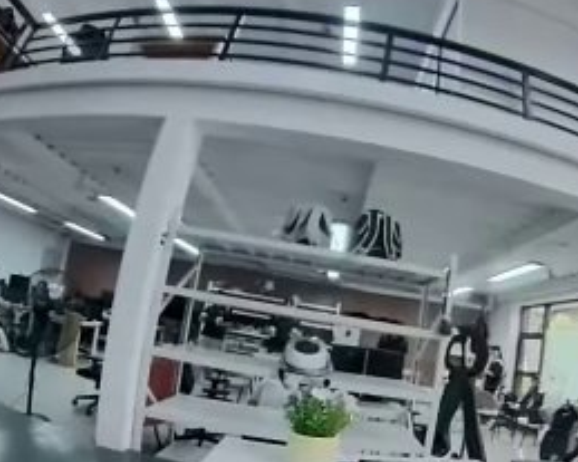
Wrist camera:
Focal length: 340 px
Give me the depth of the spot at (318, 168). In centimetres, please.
Approximately 333.9 cm
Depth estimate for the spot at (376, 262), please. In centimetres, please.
Approximately 211.5 cm
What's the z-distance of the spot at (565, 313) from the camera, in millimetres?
Approximately 4306 mm
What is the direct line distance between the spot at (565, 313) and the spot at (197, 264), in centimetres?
Approximately 564.3 cm
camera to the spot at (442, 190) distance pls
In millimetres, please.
Approximately 3034 mm
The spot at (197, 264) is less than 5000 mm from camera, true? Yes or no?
Yes
